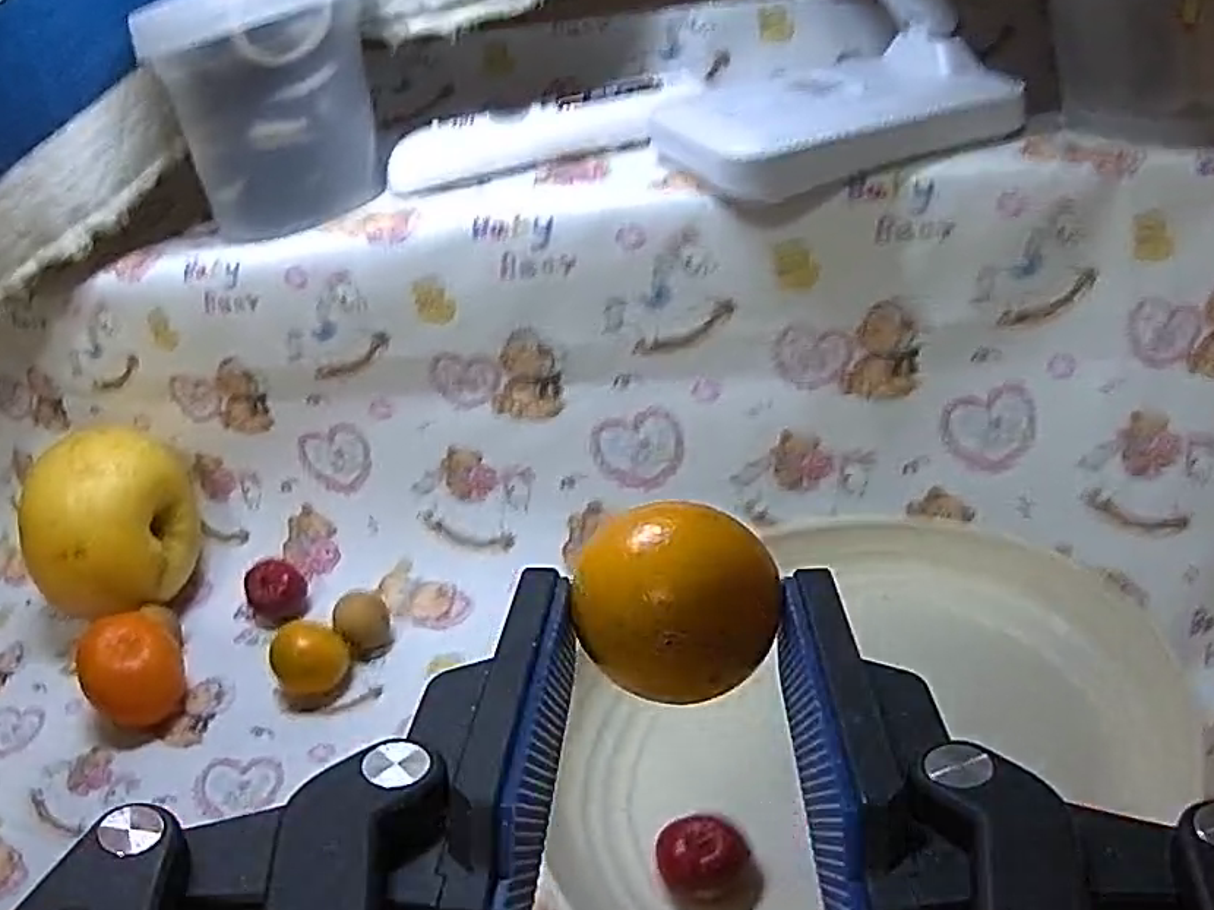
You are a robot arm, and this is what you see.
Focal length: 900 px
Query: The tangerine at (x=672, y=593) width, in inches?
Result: 1 in
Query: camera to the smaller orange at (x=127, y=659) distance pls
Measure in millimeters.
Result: 279 mm
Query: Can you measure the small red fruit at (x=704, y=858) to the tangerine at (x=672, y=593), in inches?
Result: 6 in
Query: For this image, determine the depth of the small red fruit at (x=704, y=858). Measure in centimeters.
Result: 21 cm
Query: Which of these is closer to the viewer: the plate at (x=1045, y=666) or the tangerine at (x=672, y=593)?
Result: the tangerine
